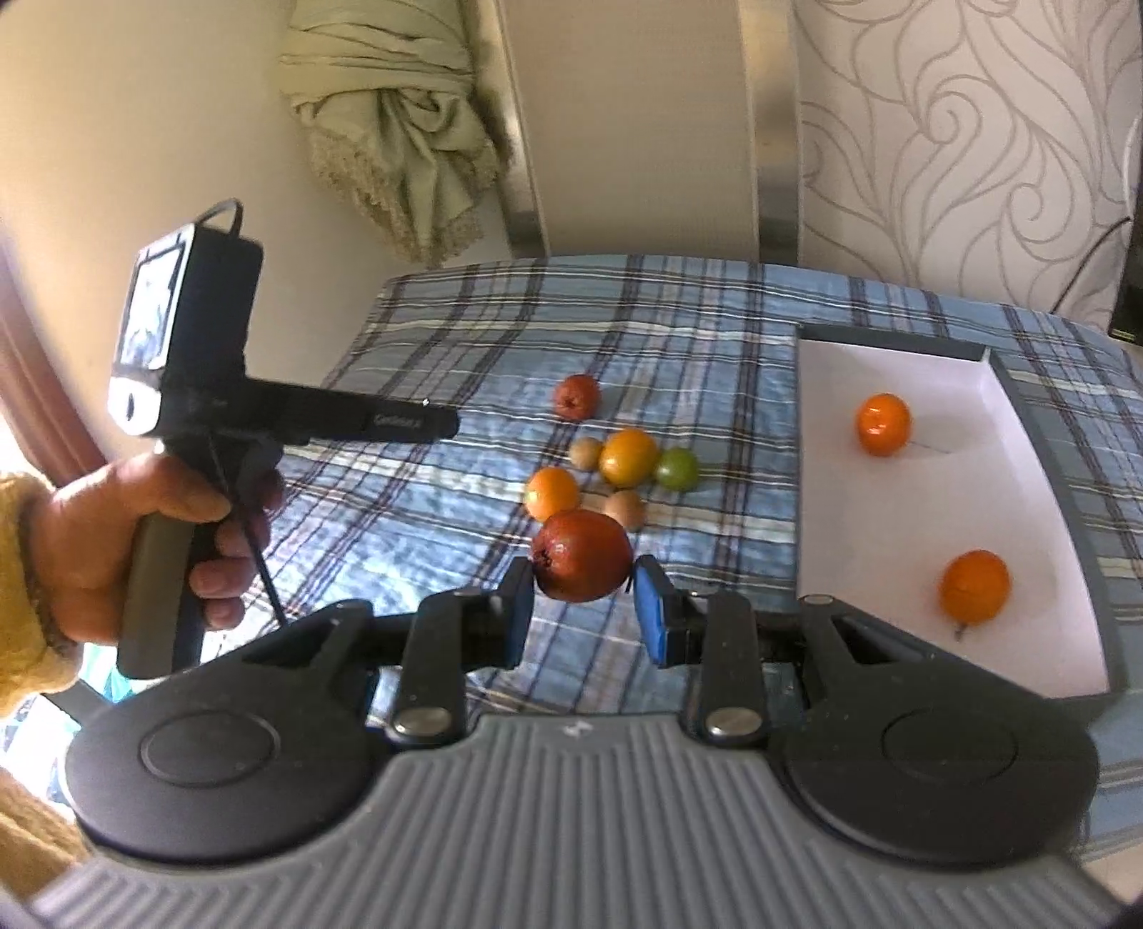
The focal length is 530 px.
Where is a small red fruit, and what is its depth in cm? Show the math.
Location: (577, 395)
Edges: (552, 398), (601, 398)
Apparent size = 601 - 552 = 49 px
Physical size: about 3.6 cm
Distance from the camera = focal length * physical size / apparent size = 530 * 3.6 / 49 = 38.9 cm
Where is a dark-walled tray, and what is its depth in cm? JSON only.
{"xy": [892, 343], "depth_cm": 36.0}
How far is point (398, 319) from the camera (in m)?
0.59
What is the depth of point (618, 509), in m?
0.29
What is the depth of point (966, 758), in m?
0.04
